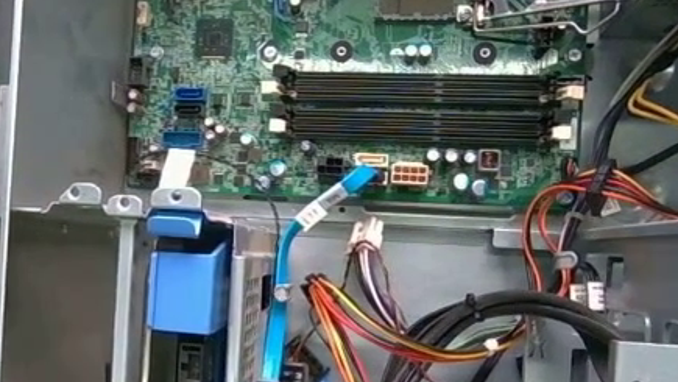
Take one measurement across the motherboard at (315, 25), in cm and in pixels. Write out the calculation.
Physical size ≈ 24.0 cm
Edges: (135, 17), (585, 39)
Size in pixels = √((585 - 135)² + (39 - 17)²) = 451 px
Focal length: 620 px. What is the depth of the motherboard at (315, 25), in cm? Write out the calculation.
Depth = focal length × physical size / size in pixels = 620 × 24.0 / 451 = 33.0 cm
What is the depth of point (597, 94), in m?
0.318
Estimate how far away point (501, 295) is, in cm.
27.2
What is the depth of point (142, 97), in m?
0.347
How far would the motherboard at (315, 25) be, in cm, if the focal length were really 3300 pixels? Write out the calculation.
Depth = focal length × physical size / size in pixels = 3300 × 24.0 / 451 = 175.6 cm
